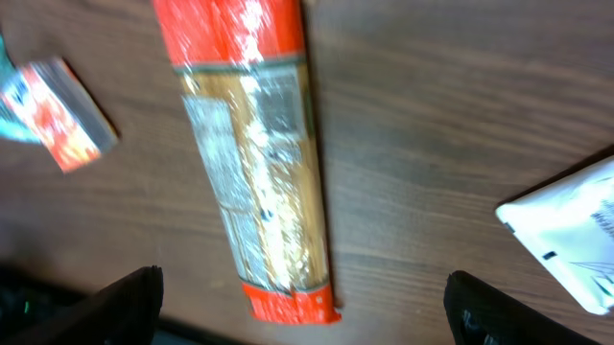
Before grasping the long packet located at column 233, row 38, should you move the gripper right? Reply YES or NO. NO
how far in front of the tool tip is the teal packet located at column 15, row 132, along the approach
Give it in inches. 6.6 inches
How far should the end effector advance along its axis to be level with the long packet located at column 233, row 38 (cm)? 10.6 centimeters
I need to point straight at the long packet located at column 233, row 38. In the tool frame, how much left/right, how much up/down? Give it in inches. left 1.5 inches / up 2.6 inches
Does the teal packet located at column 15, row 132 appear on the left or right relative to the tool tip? left
